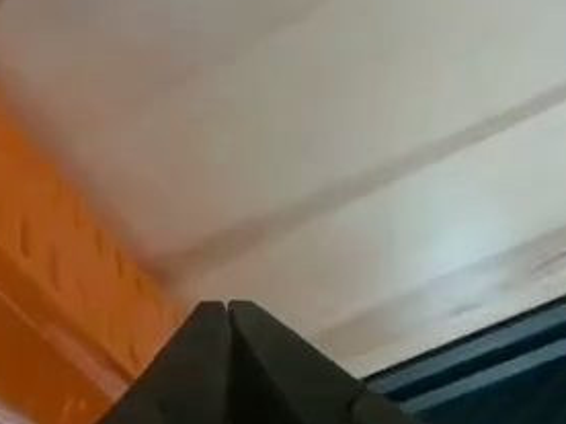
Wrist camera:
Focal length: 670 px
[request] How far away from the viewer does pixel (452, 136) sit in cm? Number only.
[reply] 15.0
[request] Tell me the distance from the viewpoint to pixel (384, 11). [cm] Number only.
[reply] 13.1
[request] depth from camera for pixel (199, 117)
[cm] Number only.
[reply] 13.7
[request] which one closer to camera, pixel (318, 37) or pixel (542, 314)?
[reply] pixel (318, 37)
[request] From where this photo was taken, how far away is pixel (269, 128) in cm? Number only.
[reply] 14.1
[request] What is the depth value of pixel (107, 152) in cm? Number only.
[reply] 13.7
